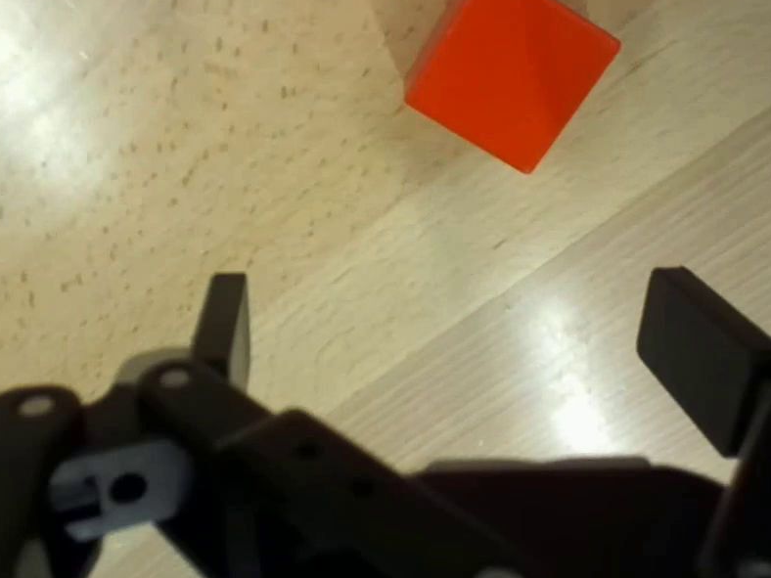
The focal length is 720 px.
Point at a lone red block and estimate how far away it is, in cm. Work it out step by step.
Location: (514, 66)
Edge pixels: (437, 24), (575, 111)
Apparent size = √((575 − 437)² + (111 − 24)²) = 163 px
True size ≈ 3.9 cm
Distance from the camera = focal length × true size ÷ apparent size = 720 × 3.9 ÷ 163 = 17.2 cm
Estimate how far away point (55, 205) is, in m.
0.22
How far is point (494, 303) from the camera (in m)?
0.23
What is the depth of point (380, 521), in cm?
7.5
